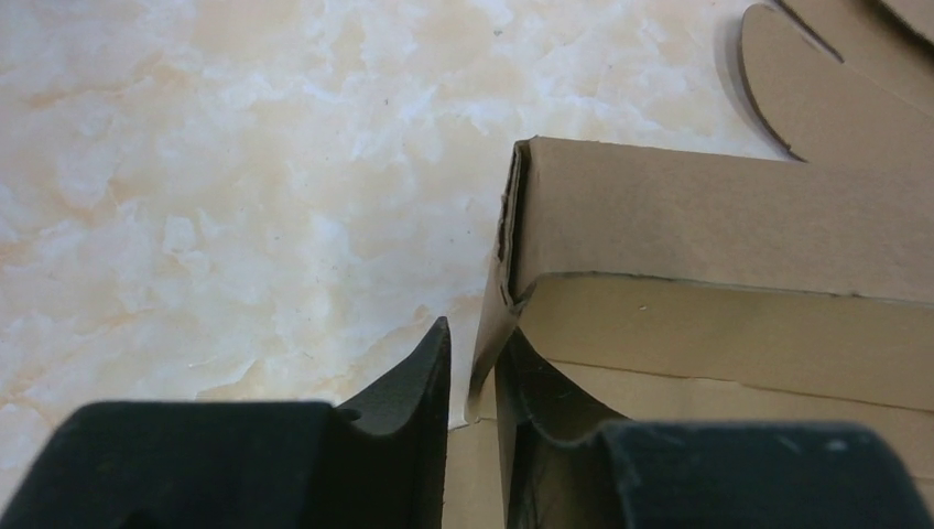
Which side should I shove the box at [730, 338] from, left or right, so it slides out of the frame across the closer side edge?
=> left
Sharing only one half of the picture, left or right, which half would mostly leave out the box at [730, 338]?
=> left
